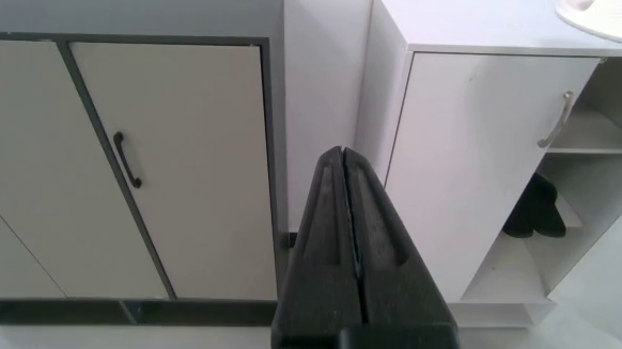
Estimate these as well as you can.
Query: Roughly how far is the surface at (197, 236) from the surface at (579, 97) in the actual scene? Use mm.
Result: approximately 875 mm
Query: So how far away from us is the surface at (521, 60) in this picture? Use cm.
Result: approximately 44.6 cm
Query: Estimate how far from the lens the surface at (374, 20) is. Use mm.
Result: approximately 646 mm
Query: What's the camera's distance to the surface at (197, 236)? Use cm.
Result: approximately 68.5 cm
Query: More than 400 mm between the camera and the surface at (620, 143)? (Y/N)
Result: Y
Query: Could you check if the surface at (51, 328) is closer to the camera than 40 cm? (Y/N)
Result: N
